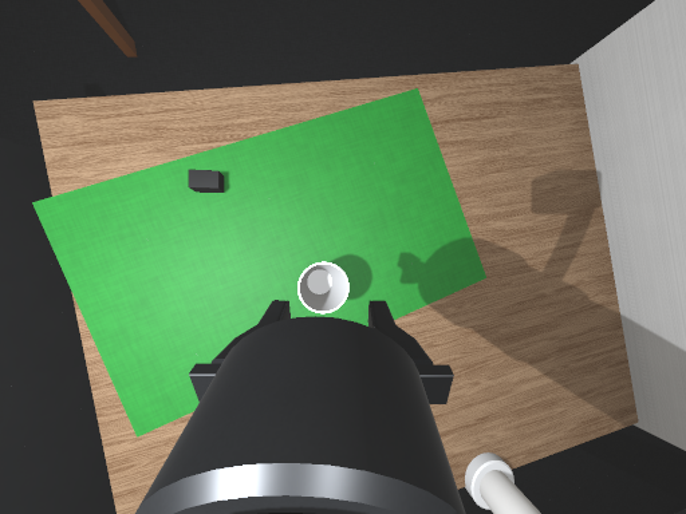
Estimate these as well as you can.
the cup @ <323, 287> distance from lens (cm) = 41
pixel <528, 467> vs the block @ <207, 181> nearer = block @ <207, 181>
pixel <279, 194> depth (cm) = 41
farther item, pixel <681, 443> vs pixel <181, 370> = pixel <681, 443>
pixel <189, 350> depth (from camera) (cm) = 38
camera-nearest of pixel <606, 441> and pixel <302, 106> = pixel <302, 106>
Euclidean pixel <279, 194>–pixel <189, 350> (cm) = 29
